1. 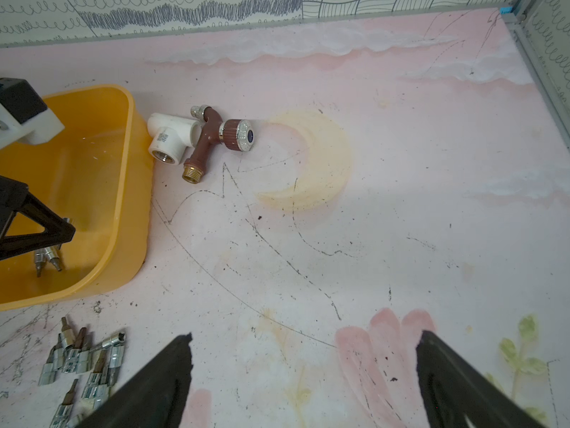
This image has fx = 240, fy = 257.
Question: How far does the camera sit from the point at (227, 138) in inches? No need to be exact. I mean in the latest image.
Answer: 12 in

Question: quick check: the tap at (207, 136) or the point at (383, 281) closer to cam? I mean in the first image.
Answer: the point at (383, 281)

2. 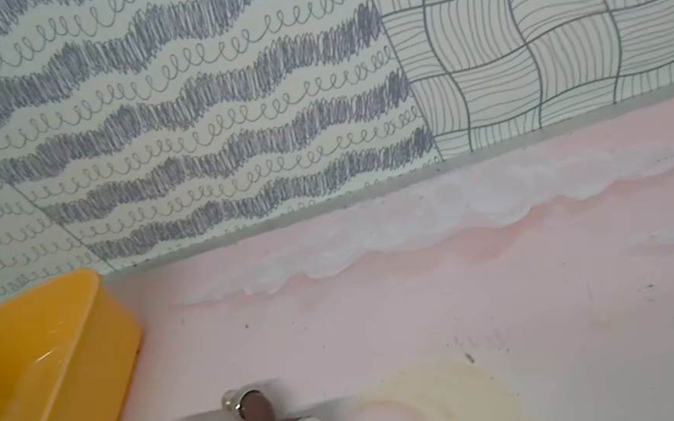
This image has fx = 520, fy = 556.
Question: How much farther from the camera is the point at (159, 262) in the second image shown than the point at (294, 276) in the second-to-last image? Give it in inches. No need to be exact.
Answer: 15 in

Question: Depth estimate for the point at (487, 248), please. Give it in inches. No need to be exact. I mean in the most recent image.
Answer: 15 in

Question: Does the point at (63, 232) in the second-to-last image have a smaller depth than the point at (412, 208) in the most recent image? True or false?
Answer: true

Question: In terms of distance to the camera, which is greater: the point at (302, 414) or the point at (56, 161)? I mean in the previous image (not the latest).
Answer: the point at (56, 161)

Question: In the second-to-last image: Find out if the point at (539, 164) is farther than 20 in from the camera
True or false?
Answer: false

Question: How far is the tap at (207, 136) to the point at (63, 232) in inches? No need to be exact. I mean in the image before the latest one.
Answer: 7 in

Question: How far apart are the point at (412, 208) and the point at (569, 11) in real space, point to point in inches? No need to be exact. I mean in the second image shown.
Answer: 8 in

